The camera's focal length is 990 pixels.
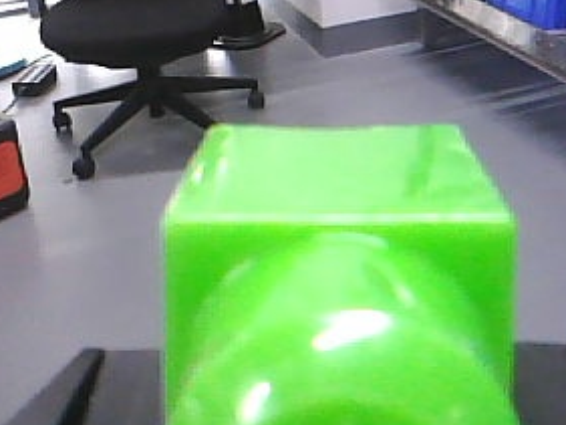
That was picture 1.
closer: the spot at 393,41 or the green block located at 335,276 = the green block located at 335,276
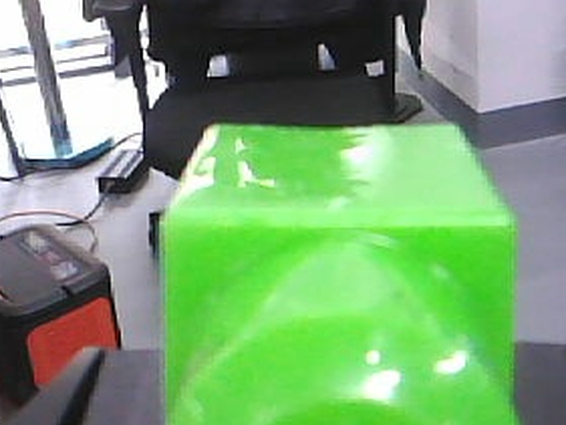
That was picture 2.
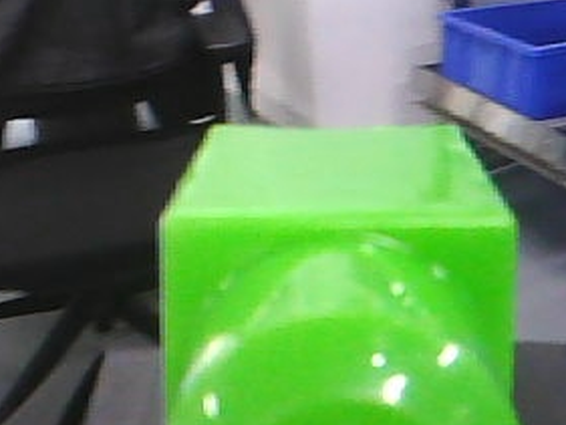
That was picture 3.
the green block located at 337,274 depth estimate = 0.09 metres
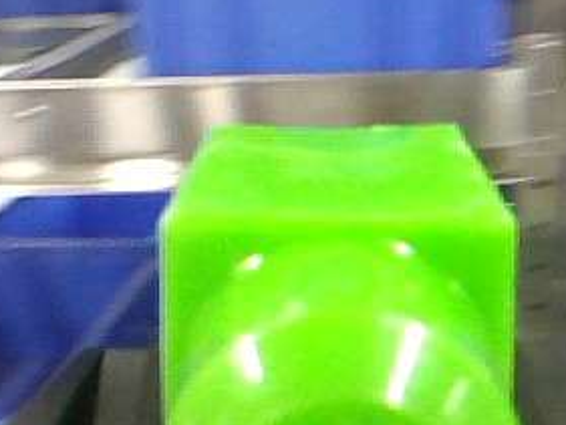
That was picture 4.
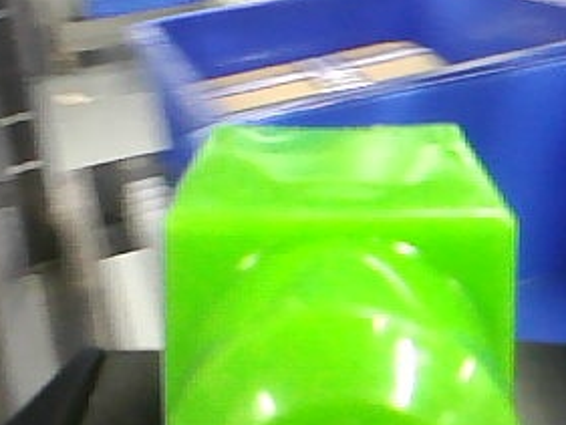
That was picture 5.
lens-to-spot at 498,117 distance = 0.66 metres
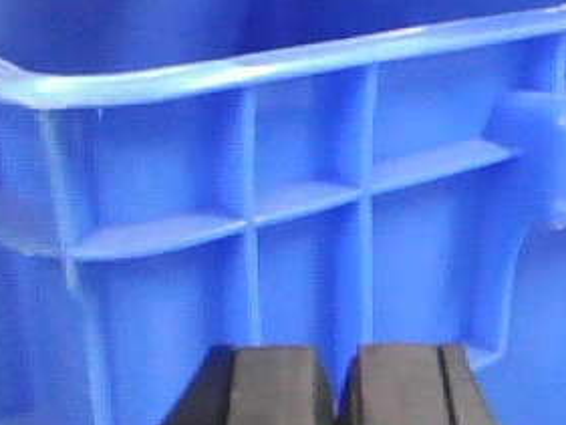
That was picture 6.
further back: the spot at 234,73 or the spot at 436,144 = the spot at 436,144
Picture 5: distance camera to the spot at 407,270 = 0.09 metres
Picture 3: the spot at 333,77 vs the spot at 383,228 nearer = the spot at 383,228
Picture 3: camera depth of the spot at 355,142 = 0.11 metres
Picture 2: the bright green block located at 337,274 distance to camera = 0.09 metres
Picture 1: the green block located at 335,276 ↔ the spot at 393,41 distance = 3.50 metres
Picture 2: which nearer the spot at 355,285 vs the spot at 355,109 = the spot at 355,285
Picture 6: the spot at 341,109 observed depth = 0.21 metres
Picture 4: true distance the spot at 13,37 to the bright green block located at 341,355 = 1.33 metres
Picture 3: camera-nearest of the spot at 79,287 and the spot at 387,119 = the spot at 79,287
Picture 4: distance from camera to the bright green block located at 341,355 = 0.09 metres
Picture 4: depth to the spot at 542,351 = 0.12 metres
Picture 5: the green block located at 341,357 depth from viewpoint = 0.08 metres
